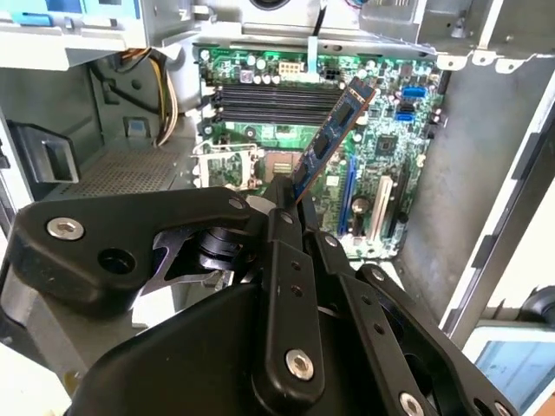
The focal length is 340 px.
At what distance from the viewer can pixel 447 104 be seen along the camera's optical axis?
340 mm

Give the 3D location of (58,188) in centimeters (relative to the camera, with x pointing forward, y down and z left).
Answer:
(25.4, -1.4, 16.3)

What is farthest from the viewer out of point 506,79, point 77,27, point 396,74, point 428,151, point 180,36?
point 428,151

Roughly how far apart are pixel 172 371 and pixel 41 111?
0.254 m

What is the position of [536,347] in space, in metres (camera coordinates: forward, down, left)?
(0.522, 0.215, -0.399)

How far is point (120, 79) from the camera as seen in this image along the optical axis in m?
0.336

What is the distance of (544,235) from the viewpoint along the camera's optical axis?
1.497 ft

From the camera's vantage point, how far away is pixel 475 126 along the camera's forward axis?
0.978 ft

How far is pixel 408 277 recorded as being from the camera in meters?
0.418

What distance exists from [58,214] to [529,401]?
795 millimetres

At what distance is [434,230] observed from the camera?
1.191 ft

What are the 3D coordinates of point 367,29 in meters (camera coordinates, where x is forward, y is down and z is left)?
(0.298, -0.156, -0.079)

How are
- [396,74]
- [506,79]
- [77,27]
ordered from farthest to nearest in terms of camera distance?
[396,74] > [506,79] > [77,27]

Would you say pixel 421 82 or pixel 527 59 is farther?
pixel 421 82

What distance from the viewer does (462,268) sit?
0.312m

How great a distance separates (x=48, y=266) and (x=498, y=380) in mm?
704

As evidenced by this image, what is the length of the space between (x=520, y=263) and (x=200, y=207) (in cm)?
53.2

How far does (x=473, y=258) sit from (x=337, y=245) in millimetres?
187

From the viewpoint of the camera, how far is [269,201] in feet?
0.457

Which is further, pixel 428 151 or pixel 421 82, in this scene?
pixel 428 151

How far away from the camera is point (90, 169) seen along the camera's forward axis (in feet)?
0.952

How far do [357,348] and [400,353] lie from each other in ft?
0.033

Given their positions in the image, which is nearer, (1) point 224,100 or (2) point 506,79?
(2) point 506,79
